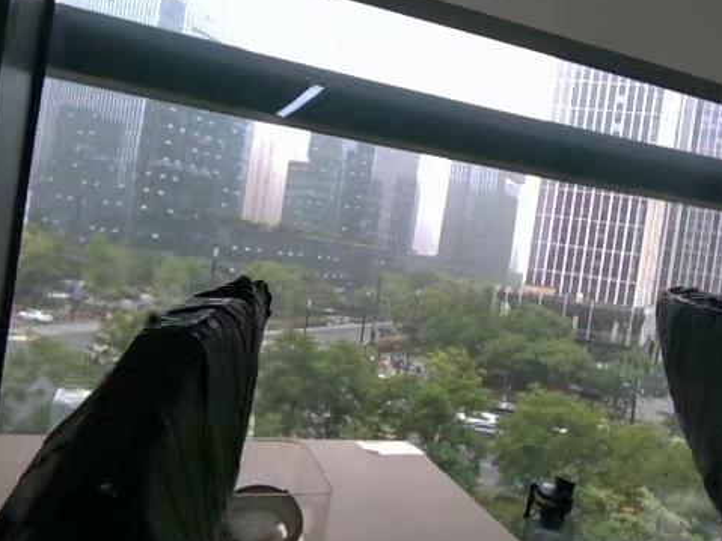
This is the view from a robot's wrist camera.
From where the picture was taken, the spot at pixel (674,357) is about 9.0 centimetres away.
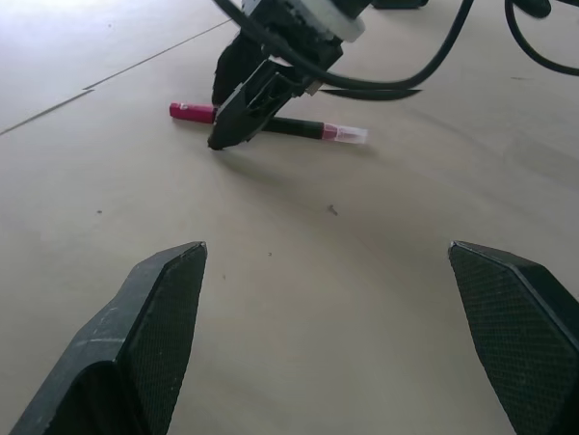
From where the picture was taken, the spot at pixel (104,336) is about 6.1 centimetres away.
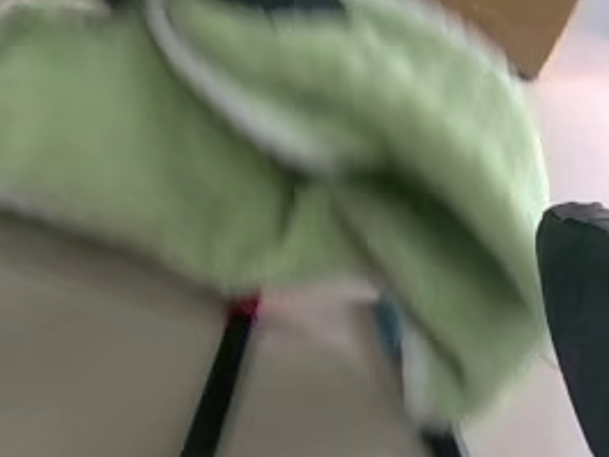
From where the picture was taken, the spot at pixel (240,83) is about 27.2 centimetres away.
